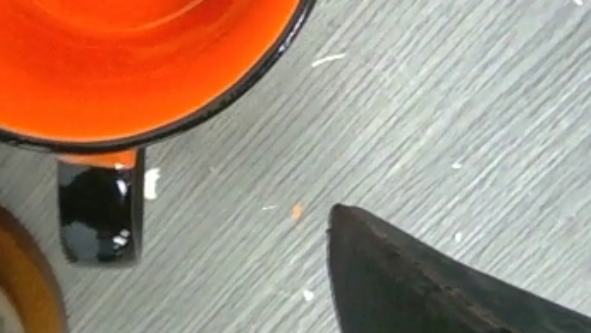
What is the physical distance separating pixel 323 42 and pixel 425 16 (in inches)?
1.14

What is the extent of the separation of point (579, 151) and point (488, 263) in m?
0.043

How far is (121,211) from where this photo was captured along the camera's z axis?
0.142 meters

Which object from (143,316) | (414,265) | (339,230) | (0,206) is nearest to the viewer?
(414,265)

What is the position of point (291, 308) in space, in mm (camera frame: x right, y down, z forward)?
(-2, 46, 248)

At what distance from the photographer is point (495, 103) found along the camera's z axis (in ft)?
0.763

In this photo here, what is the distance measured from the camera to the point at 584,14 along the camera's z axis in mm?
227

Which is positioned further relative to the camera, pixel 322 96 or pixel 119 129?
pixel 322 96

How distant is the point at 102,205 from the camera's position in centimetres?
14.0

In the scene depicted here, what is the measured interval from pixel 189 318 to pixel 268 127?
2.74 inches

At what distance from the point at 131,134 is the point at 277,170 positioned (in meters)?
0.110

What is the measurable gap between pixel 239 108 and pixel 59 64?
9.1 centimetres

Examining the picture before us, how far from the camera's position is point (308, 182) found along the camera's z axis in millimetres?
233

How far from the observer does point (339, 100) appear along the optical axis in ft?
0.740

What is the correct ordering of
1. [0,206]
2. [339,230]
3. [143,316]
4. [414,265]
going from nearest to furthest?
1. [414,265]
2. [339,230]
3. [0,206]
4. [143,316]

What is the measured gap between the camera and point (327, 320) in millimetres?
251

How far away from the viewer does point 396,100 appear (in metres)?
0.228

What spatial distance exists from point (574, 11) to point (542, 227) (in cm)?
6.6

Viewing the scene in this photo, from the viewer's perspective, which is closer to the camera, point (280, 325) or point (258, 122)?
point (258, 122)

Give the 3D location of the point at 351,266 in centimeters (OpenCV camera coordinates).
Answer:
(0.9, 1.8, 13.9)

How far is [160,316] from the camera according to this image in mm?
243

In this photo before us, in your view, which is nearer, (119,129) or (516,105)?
(119,129)

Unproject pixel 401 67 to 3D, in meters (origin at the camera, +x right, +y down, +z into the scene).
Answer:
(0.029, -0.029, 0.225)
